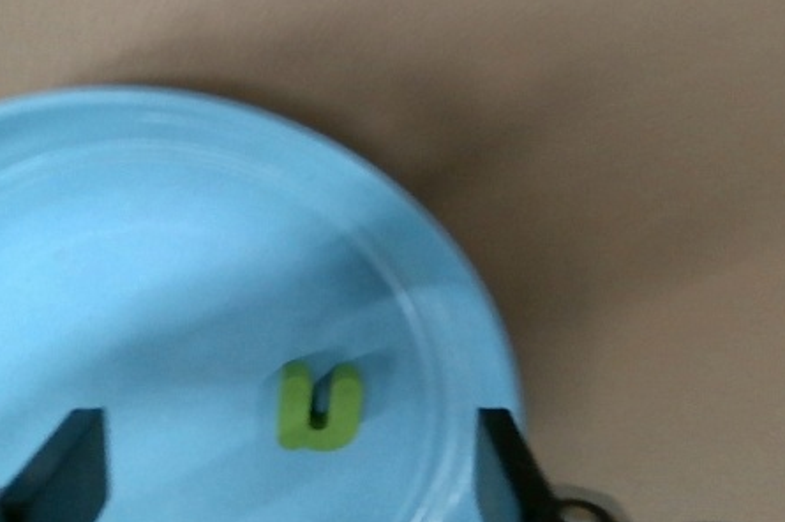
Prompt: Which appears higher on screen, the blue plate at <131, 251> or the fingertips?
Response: the blue plate at <131, 251>

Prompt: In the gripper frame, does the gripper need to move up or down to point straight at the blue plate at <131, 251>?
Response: up

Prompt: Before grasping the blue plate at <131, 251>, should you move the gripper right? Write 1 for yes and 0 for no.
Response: 0

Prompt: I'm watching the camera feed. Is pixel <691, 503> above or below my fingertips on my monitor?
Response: below

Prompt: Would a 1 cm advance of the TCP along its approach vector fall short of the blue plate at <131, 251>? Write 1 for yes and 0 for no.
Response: 1

